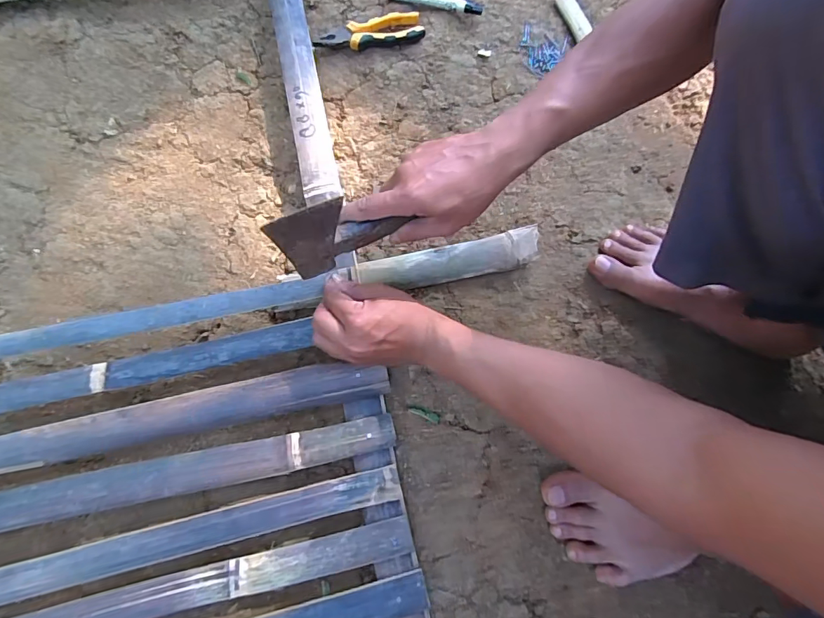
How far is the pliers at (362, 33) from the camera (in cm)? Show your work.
Edge pixels: (313, 43), (425, 28)
Actual span across the view ≈ 16.0 cm
Span in the image = √((425 − 313)² + (43 − 28)²) = 113 px
Focal length ≈ 440 px
Depth = focal length × actual span ÷ span in the image = 440 × 16.0 ÷ 113 = 62.3 cm
